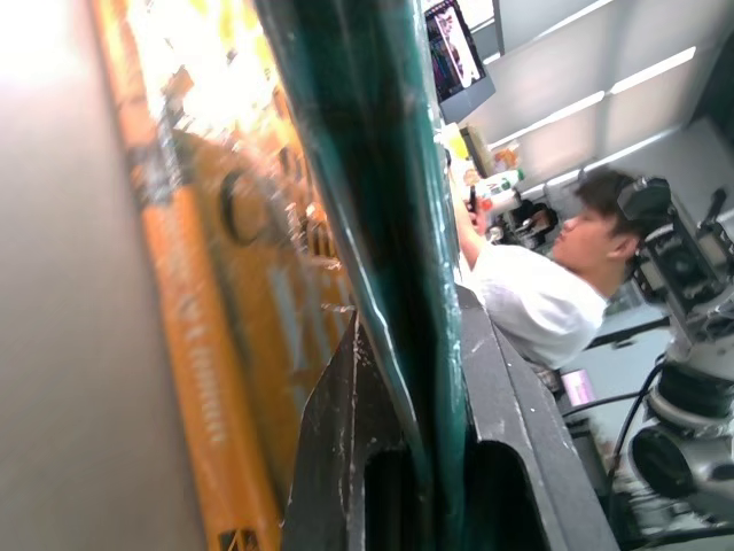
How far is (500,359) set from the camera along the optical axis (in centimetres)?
7.2

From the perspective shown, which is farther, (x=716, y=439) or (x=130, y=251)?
(x=716, y=439)

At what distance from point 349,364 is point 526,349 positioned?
105.0cm

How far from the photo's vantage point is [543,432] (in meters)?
0.064

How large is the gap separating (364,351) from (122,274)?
0.077 metres

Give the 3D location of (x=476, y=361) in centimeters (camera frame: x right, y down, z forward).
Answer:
(1.7, 1.3, 7.1)

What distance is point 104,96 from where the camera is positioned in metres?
0.131

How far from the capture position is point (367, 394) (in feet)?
0.214

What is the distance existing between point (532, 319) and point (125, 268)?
1.005 m

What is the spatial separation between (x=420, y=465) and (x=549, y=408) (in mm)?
22

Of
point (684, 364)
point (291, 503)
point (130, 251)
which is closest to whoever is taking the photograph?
point (291, 503)

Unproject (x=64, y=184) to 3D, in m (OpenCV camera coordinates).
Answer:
(-0.075, -0.023, 0.112)

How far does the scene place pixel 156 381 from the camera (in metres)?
0.110

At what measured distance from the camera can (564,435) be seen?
0.210ft

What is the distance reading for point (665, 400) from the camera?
0.360m

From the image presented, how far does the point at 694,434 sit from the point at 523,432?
384 mm

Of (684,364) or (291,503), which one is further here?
(684,364)

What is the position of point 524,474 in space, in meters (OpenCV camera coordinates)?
(0.020, 0.025, 0.058)

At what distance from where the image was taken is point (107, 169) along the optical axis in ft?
0.404

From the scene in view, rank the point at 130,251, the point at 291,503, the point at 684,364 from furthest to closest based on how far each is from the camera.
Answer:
the point at 684,364 > the point at 130,251 > the point at 291,503

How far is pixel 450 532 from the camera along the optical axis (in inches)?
2.51
